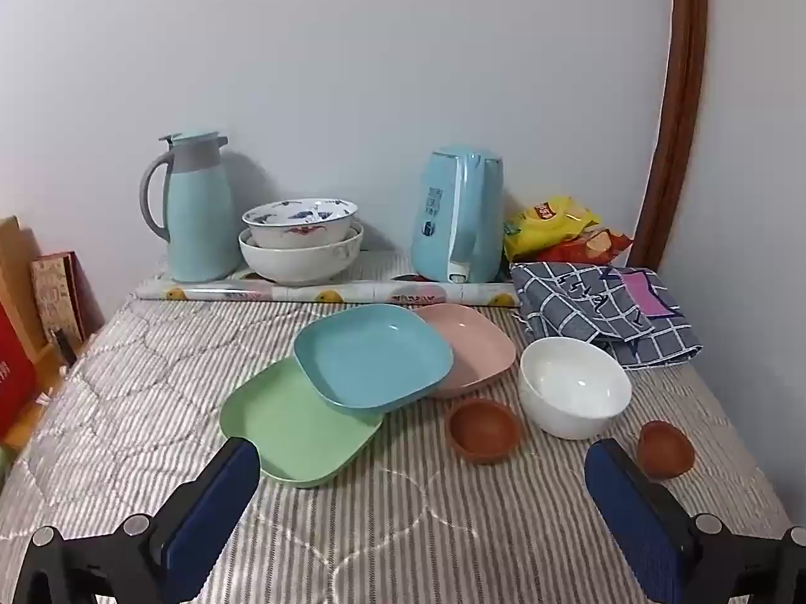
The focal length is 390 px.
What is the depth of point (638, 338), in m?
0.50
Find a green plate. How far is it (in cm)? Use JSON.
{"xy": [297, 428], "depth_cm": 35.3}
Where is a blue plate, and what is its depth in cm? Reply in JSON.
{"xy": [372, 355], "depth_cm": 40.1}
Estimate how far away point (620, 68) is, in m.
0.54
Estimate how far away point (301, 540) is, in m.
0.27
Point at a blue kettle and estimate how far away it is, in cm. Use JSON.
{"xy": [462, 216], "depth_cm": 48.0}
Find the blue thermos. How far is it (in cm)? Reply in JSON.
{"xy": [192, 206], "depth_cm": 49.2}
